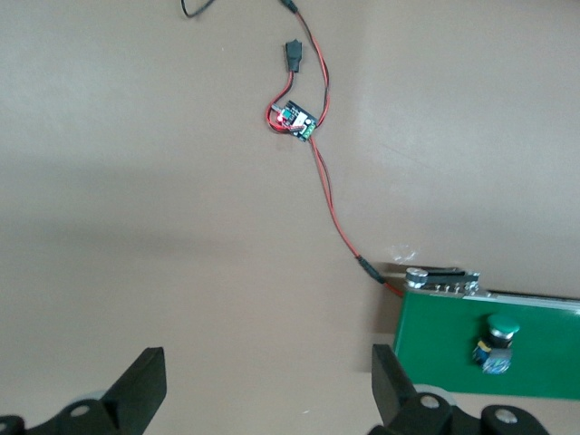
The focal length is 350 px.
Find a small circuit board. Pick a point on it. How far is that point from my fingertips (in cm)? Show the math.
Where the fingertips would meet: at (270, 354), depth ≈ 16.4 cm
Small circuit board: at (294, 118), depth ≈ 47.5 cm
Forward = object depth - fingertip depth = 47.5 - 16.4 = 31.1 cm
Right of the fingertips ≈ 1.3 cm
Down from the fingertips ≈ -20.2 cm
Total distance = √(forward² + right² + down²) = √(31.1² + 1.3² + (-20.2)²) = 37.1 cm
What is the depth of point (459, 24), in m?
0.477
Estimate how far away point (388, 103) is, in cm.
49.0
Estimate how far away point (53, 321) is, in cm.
50.9
